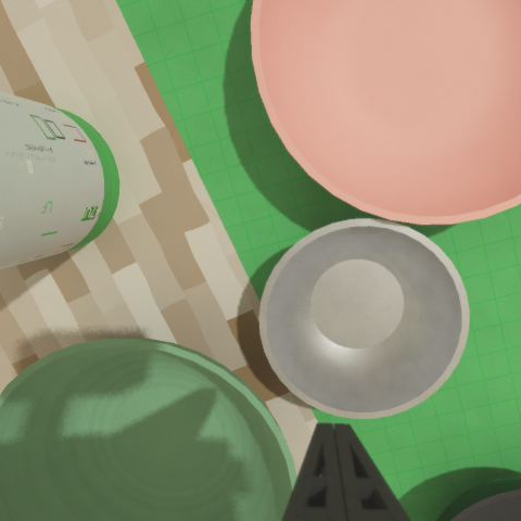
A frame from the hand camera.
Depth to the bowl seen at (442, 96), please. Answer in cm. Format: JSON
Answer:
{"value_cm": 18.6}
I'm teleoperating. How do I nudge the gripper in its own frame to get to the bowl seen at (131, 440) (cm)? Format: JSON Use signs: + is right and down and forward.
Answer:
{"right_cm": -9.4, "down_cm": 7.6, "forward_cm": 11.5}
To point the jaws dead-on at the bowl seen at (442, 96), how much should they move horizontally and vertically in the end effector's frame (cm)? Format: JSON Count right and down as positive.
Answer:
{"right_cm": 5.4, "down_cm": -9.1}
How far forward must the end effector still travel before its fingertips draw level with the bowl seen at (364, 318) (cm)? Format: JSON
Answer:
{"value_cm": 11.0}
